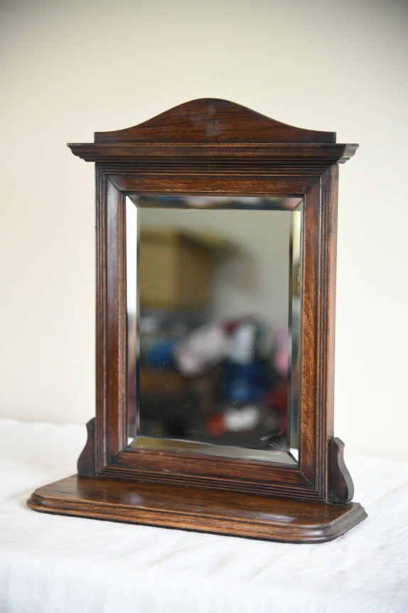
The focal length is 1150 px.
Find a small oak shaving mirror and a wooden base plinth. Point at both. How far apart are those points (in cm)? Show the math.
Small oak shaving mirror: pixel (216, 330), depth ≈ 122.3 cm
Wooden base plinth: pixel (197, 510), depth ≈ 114.5 cm
Offset in the image plane ≈ 17.9 cm
Depth offset = 122.3 − 114.5 = 7.8 cm
Total distance = √(offset in the image plane² + depth offset²) = √(17.9² + 7.8²) = 19.5 cm
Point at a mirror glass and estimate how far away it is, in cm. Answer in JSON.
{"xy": [213, 325], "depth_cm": 122.4}
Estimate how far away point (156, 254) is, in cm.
125.0
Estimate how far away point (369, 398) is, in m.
1.584
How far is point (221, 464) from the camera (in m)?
1.217
